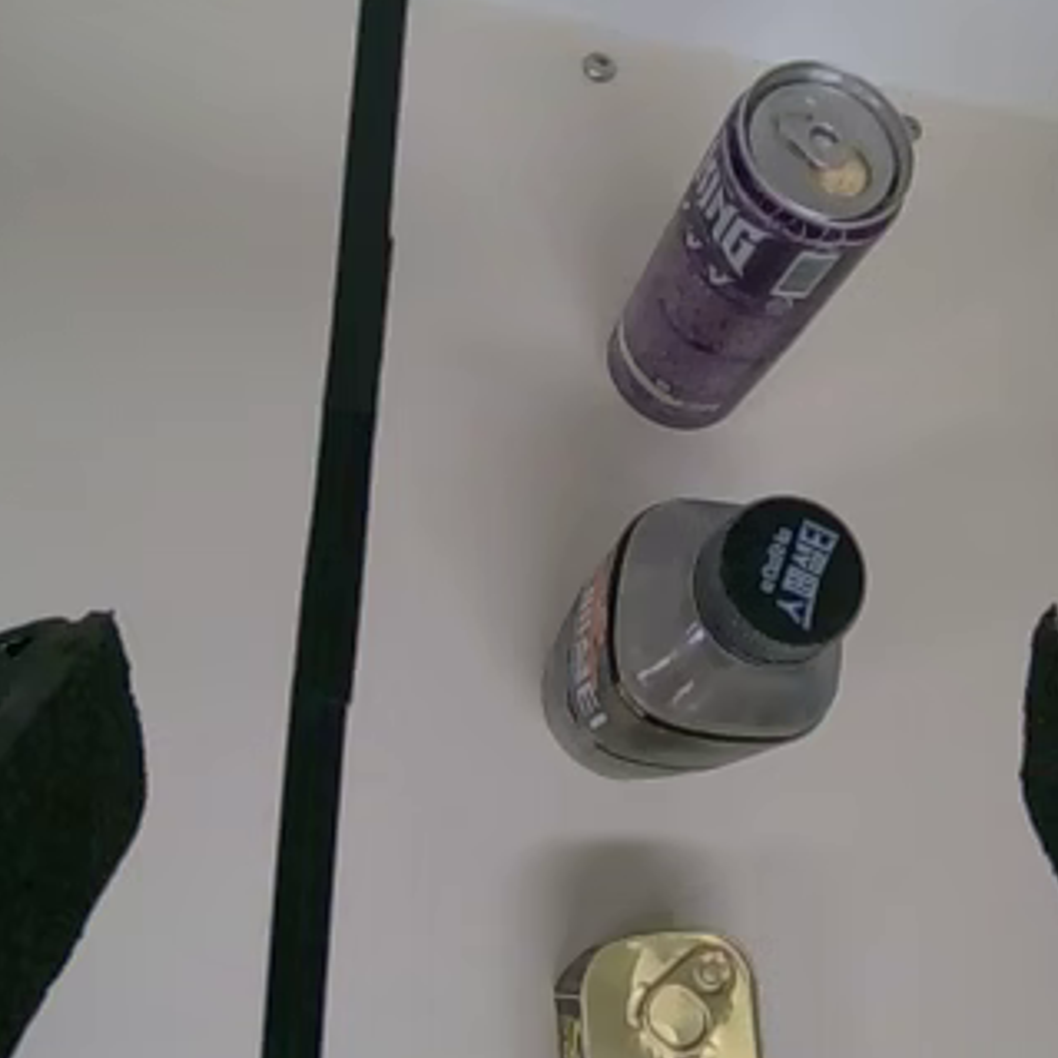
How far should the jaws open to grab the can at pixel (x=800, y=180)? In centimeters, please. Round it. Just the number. 5
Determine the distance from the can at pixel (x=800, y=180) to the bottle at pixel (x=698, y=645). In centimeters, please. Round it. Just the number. 14
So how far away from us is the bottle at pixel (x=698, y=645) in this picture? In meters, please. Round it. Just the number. 0.34
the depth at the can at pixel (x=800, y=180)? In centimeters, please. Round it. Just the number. 37
